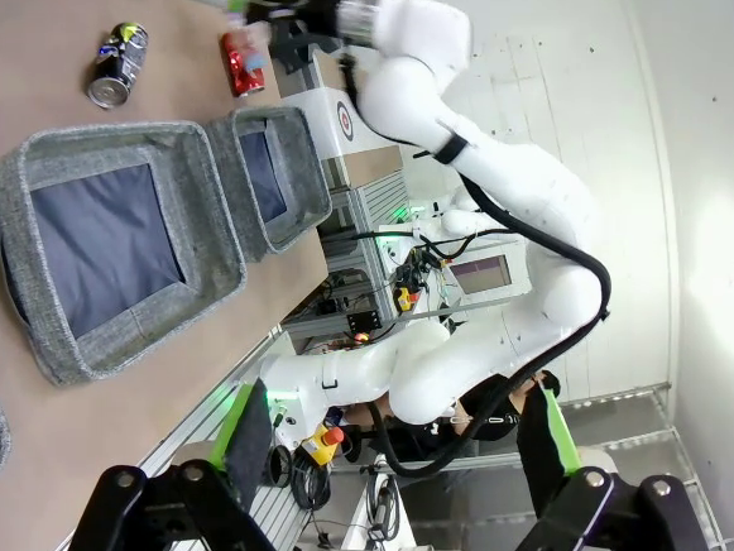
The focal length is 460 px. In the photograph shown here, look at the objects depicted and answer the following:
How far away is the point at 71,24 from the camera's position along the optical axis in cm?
41.1

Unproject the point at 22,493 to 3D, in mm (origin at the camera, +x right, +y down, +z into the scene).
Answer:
(-309, 193, 291)

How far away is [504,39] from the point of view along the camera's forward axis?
2.790 m

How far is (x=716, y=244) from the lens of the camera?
219.7cm

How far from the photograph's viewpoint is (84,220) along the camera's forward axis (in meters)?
0.425

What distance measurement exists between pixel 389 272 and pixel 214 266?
1.448 metres

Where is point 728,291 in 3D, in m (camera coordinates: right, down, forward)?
(2.135, 0.087, 2.119)

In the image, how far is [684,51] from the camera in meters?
2.000

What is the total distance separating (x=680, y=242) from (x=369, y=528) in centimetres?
296.8

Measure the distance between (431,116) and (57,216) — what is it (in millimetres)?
433

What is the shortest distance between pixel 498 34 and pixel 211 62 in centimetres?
271.8

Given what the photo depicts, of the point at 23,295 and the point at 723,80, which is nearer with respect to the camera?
the point at 23,295

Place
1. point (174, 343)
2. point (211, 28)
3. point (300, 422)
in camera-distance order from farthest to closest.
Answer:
point (300, 422) → point (211, 28) → point (174, 343)

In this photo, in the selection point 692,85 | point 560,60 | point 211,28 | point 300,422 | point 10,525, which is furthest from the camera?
point 560,60

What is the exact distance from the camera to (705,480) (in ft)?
7.998

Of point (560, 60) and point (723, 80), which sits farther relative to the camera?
point (560, 60)

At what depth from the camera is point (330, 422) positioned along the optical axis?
1.060m

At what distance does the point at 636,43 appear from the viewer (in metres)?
2.529

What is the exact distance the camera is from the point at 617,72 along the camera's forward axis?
265.1cm

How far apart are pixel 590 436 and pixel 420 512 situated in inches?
59.27

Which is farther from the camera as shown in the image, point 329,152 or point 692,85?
point 692,85

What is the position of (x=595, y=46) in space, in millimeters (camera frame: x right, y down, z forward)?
(1576, -1594, 2631)

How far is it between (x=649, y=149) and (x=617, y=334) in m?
1.458
